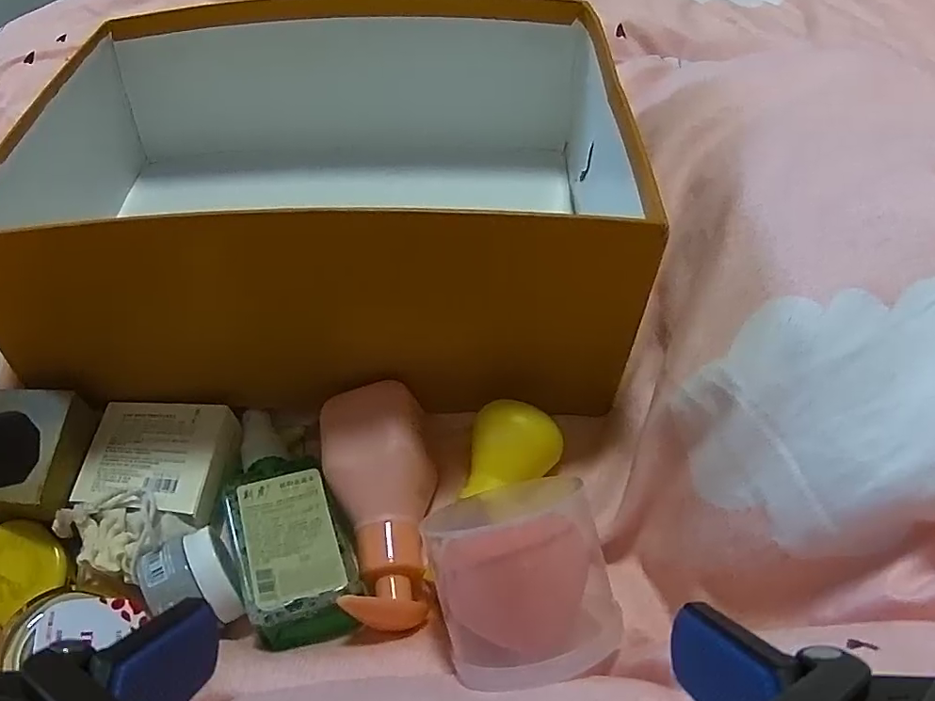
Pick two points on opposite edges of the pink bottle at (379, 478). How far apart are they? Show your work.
Real size ≈ 10.3 cm
Endpoints: (368, 384), (399, 631)
Apparent size = √((399 - 368)² + (631 - 384)²) = 249 px
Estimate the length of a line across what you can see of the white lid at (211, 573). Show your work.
Real size ≈ 3.8 cm
Endpoints: (193, 532), (232, 621)
Apparent size = √((232 - 193)² + (621 - 532)²) = 97 px
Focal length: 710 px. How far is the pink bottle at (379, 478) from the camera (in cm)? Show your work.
Distance = focal length · real size / apparent size = 710 · 10.3 / 249 = 29.4 cm
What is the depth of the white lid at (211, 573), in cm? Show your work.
Distance = focal length · real size / apparent size = 710 · 3.8 / 97 = 27.8 cm
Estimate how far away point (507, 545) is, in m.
0.225
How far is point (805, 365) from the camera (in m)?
0.224
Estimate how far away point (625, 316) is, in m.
0.264
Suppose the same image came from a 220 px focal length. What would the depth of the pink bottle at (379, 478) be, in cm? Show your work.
Distance = focal length · real size / apparent size = 220 · 10.3 / 249 = 9.1 cm
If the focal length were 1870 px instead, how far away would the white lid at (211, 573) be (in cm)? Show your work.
Distance = focal length · real size / apparent size = 1870 · 3.8 / 97 = 73.3 cm
